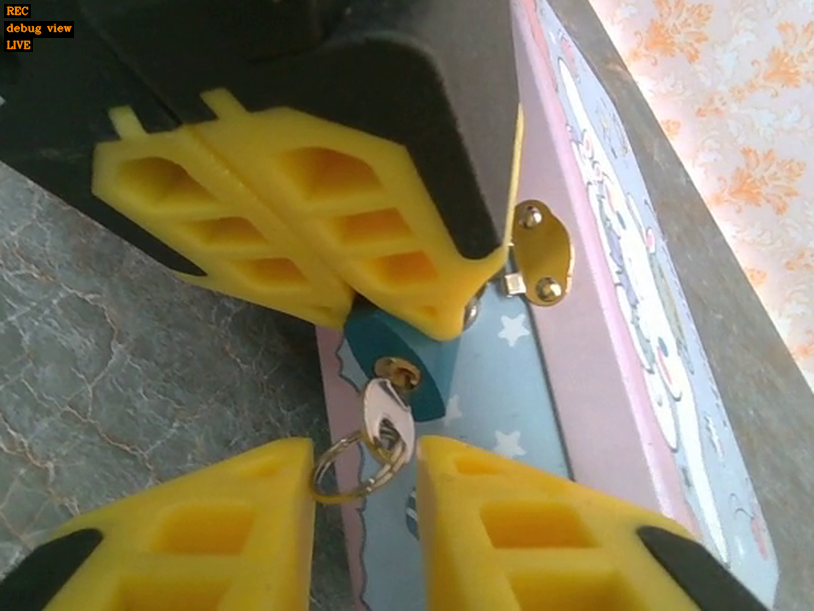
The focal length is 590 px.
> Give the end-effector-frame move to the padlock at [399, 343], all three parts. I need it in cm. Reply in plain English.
0.5 cm right, 1.6 cm up and 1.0 cm forward, gripper frame.
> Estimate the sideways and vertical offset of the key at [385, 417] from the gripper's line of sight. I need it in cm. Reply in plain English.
You'd go 0.3 cm right and 0.6 cm up.
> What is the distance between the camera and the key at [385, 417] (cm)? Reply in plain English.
It's about 9.4 cm away.
